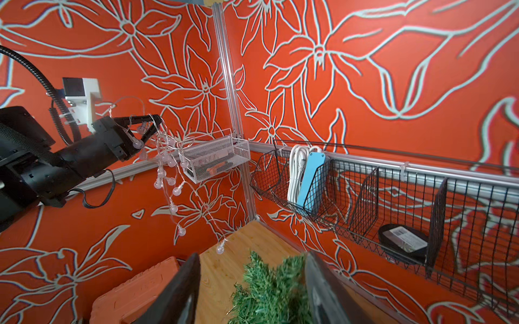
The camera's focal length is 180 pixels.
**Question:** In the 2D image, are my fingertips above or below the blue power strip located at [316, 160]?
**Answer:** Below

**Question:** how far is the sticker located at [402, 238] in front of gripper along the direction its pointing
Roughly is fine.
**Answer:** 192 mm

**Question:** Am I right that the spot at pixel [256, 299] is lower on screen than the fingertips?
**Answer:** Yes

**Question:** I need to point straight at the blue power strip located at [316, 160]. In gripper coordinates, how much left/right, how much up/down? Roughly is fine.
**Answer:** Right 166 mm, down 137 mm

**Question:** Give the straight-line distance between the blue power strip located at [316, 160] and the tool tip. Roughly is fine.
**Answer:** 435 mm

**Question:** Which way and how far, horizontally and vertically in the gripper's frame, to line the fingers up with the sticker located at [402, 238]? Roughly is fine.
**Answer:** Right 289 mm, down 201 mm

